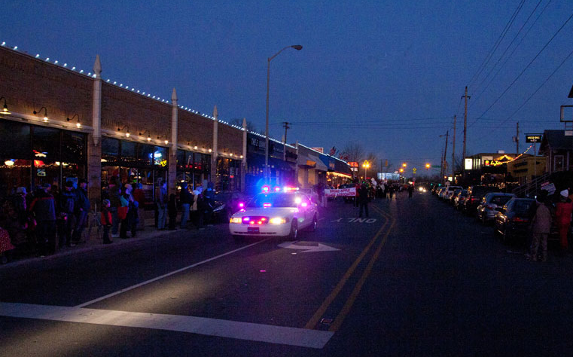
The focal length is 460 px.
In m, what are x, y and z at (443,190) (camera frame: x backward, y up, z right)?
(-47.91, -1.23, 16.53)

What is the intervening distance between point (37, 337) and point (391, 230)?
532 inches

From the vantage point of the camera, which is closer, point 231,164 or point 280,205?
point 280,205

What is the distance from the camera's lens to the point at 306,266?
32.1 ft

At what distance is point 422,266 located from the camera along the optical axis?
9.92m

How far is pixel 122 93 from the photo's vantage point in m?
21.3

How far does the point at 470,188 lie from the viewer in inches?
1120

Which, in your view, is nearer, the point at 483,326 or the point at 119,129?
the point at 483,326

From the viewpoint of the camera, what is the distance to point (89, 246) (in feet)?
41.7

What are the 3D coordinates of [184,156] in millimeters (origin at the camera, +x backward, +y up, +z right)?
(-27236, 1322, -6052)

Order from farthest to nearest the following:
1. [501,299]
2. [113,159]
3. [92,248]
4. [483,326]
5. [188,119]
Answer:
1. [188,119]
2. [113,159]
3. [92,248]
4. [501,299]
5. [483,326]

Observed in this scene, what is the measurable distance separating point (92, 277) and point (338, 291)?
472 cm

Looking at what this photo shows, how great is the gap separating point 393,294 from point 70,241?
9.49 metres

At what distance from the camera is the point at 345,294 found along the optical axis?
733 centimetres

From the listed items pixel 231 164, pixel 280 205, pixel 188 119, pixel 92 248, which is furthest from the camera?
pixel 231 164

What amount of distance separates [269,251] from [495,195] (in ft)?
42.2

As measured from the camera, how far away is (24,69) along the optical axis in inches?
631

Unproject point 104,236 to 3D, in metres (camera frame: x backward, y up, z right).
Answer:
(-13.31, -1.70, -5.29)

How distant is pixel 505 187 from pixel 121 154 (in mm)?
32306

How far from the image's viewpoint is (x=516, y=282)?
28.1 feet

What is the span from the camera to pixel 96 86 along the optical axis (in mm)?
19306

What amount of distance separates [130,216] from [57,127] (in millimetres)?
5471
